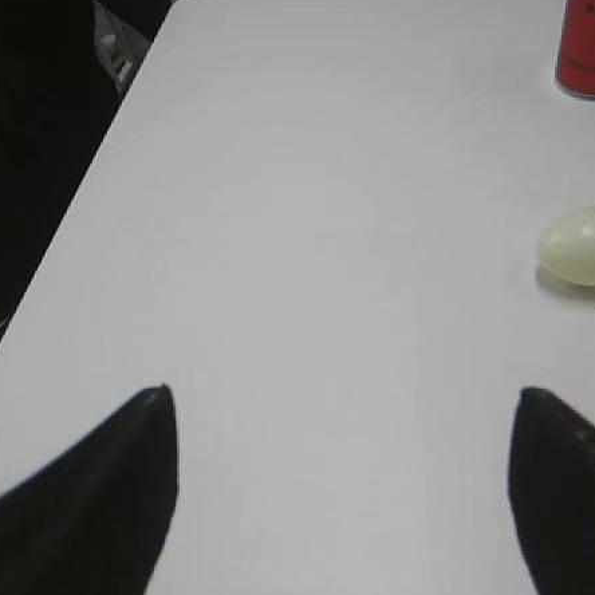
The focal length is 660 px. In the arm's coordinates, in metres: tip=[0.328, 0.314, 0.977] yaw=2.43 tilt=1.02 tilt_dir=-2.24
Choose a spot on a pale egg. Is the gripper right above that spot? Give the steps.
Pale egg: at (590, 245)
Spot straight below the gripper: below the picture
Gap right in the picture ≈ 0.125 m
Gap up in the picture ≈ 0.175 m
Picture right, in the arm's axes = (cos(yaw), sin(yaw)) = (cos(2.43), sin(2.43)) = (-0.757, 0.653)
Picture up, in the arm's axes = (-sin(yaw), cos(yaw)) = (-0.653, -0.757)
Move = gap right × picture right + gap up × picture up = 0.125 × (-0.757, 0.653) + 0.175 × (-0.653, -0.757) = (-0.209, -0.051) m
Target = tip + move = (0.328, 0.314) + (-0.209, -0.051) = (0.119, 0.263) m
Distance to move = √((-0.209)² + (-0.051)²) = 0.215 m
Lined up (within 0.02 m)? 0.215 ≥ 0.02, so no
